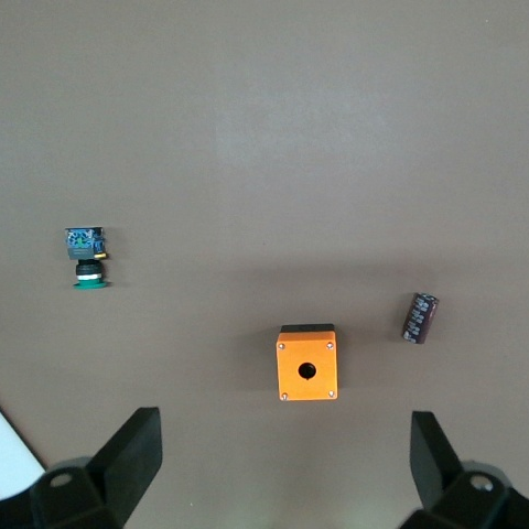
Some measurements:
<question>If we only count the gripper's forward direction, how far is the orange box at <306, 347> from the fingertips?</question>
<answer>34.5 cm</answer>
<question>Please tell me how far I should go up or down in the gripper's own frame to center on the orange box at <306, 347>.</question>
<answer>7.9 cm down</answer>
